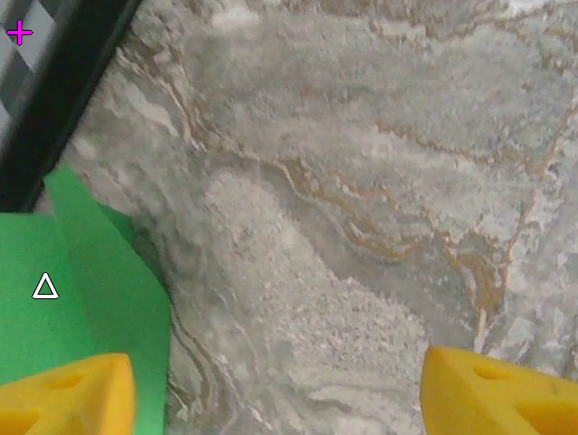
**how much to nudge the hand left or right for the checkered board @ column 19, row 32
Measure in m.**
0.190 m left.

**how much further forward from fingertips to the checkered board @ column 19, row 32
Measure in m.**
About 0.329 m.

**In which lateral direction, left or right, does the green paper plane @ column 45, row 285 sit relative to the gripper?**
Left.

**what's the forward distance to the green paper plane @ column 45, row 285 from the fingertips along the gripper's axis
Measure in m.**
About 0.169 m.

